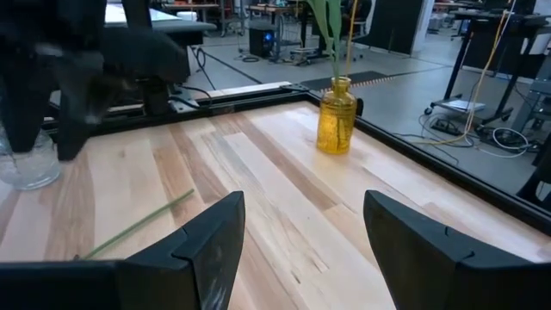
**left or right for the yellow vase at column 339, row 102**
right

**Would a 170 millimetres advance of the TCP along its approach vector fall short of the yellow vase at column 339, row 102?**
yes

